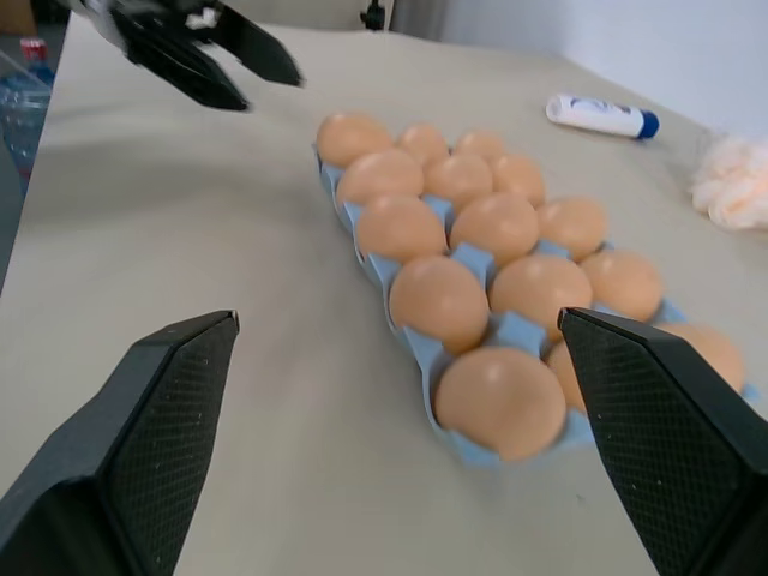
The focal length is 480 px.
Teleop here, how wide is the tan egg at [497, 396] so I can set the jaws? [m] 0.044 meters
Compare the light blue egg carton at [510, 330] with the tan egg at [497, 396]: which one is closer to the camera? the tan egg
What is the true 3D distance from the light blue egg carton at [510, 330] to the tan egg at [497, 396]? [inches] 1.6 inches
